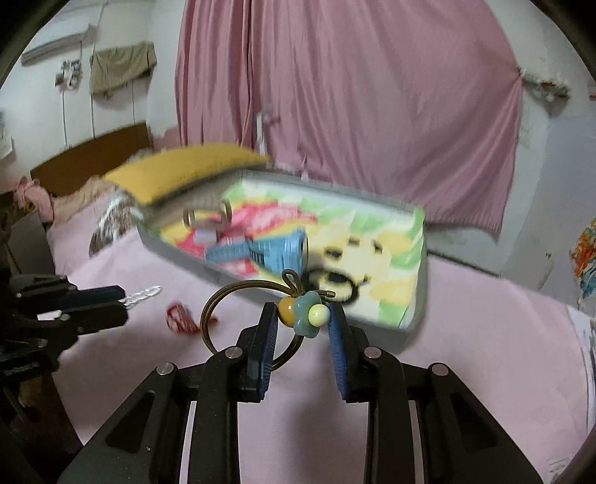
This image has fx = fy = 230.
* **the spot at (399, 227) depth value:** 13.0 inches
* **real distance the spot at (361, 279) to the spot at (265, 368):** 7.0 inches
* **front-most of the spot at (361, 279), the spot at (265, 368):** The spot at (265, 368)
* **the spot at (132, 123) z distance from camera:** 68.0 inches
